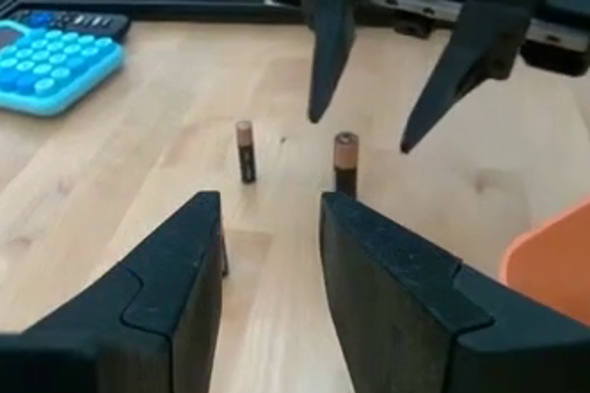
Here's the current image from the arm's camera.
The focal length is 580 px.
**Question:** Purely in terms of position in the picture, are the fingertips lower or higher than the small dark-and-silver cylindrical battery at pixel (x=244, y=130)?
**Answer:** Lower.

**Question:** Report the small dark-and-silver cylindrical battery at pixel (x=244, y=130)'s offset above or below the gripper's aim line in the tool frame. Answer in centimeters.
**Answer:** Down by 7.2 cm.

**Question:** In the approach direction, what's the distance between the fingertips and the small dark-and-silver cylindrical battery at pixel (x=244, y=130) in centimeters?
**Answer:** 23.5 cm.

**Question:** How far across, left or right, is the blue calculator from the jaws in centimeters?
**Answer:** Left by 18.6 cm.

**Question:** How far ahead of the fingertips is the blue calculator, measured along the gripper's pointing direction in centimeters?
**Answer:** 37.0 cm.

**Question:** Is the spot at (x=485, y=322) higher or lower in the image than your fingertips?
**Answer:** Lower.

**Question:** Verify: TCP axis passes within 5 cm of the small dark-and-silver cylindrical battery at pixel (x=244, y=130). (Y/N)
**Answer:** N.

